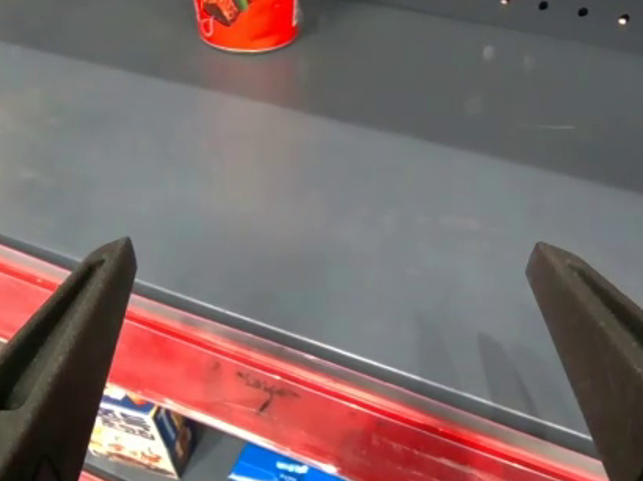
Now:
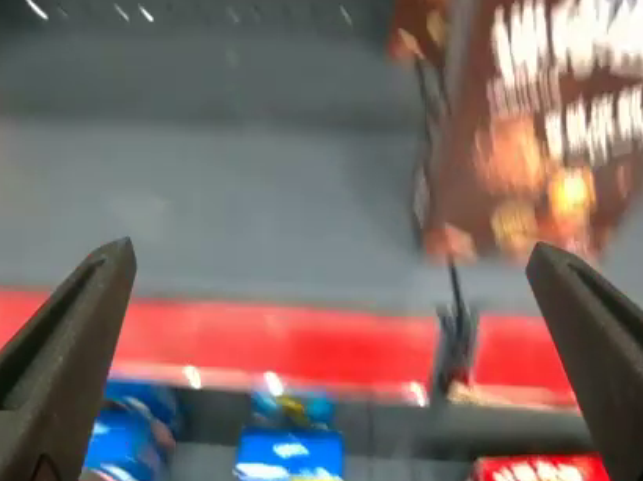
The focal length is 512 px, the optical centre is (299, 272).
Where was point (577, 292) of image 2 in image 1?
on the gripper
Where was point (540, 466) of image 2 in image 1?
out of view
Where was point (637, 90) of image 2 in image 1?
out of view
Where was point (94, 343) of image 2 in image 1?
on the gripper
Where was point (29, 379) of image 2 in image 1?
on the gripper
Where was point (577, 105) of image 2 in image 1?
out of view
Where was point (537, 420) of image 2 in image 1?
out of view
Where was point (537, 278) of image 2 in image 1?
on the gripper
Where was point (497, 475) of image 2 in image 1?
out of view
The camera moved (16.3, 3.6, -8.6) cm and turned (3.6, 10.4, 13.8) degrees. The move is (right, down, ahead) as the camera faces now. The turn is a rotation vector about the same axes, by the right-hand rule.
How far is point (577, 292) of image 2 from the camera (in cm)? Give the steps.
Same point in image 1: it moves with the camera, so can't triangulate
Estimated depth: about 10.2 cm
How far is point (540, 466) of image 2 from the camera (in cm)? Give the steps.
Same point in image 1: out of view, so can't triangulate
Estimated depth: about 46.7 cm
